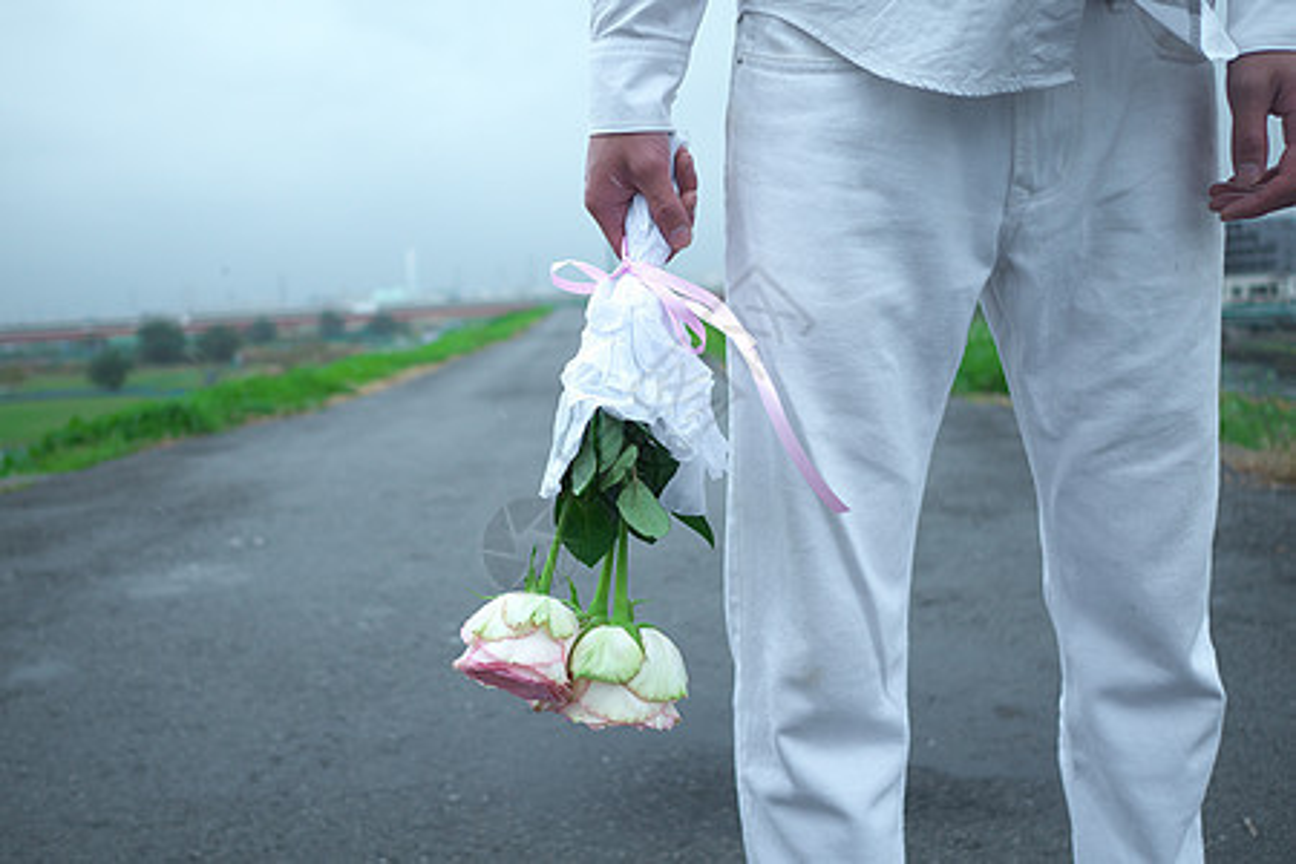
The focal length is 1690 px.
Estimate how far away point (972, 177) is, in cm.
124.5
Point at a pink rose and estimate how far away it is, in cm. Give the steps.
Position in the image: (522, 646)
Opposite edges: (468, 620), (565, 669)
Apparent span = sqrt((565 - 468)^2 + (669 - 620)^2) = 109 px
Physical span: about 8.1 cm
Depth = focal length * physical span / apparent span = 1690 * 8.1 / 109 = 125.6 cm
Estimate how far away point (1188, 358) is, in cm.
129.9
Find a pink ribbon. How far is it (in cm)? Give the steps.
Position in the image: (692, 338)
Opposite edges: (565, 260), (848, 508)
Apparent span = sqrt((848 - 565)^2 + (508 - 260)^2) = 376 px
Physical span: about 28.8 cm
Depth = focal length * physical span / apparent span = 1690 * 28.8 / 376 = 129.4 cm
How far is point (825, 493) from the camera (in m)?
1.240
